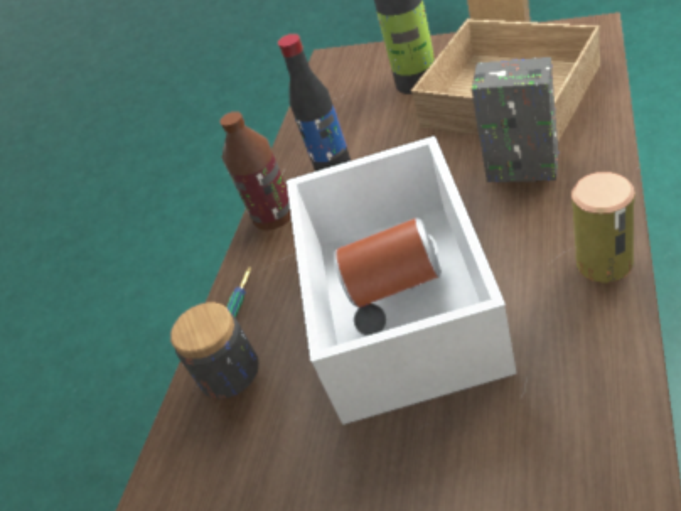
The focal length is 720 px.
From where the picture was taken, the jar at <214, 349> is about 81 centimeters away.
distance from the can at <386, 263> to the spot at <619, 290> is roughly 28 centimeters
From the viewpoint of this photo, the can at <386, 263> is 81 centimeters away.
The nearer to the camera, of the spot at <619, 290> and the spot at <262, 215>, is the spot at <619, 290>.
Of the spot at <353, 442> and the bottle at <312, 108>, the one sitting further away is the bottle at <312, 108>.
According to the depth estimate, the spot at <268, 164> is 100 centimeters from the camera.
